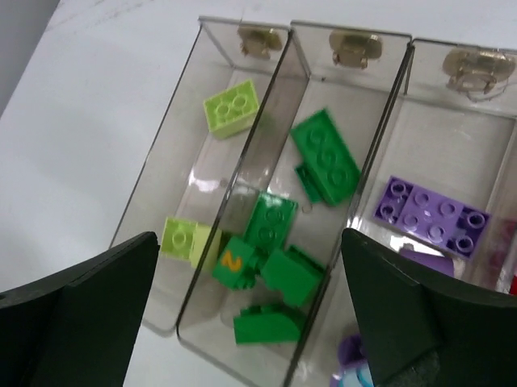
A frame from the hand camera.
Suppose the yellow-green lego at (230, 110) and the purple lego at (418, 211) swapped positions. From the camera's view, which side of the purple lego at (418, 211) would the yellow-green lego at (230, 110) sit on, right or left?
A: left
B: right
B
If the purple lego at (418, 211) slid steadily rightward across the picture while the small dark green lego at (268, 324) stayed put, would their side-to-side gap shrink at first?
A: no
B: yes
A
